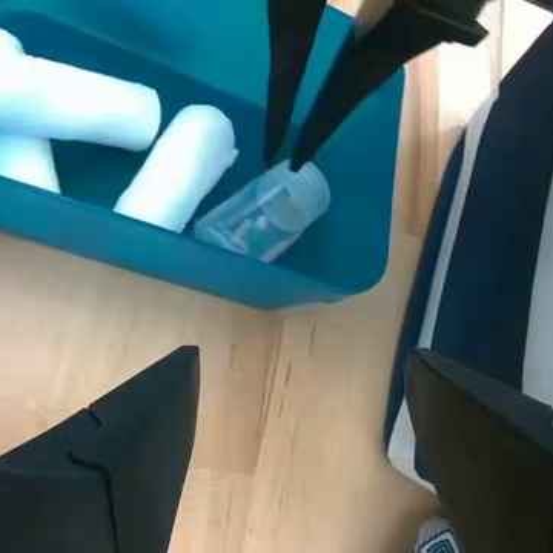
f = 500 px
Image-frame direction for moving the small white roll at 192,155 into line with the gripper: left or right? right
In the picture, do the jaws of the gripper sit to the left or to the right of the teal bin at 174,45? right
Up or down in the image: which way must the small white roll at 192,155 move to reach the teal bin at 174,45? up
